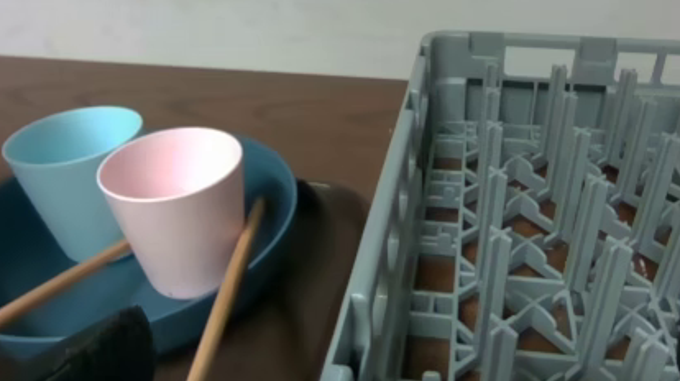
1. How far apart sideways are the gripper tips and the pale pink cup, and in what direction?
left 14.4 centimeters
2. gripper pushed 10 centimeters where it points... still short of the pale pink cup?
yep
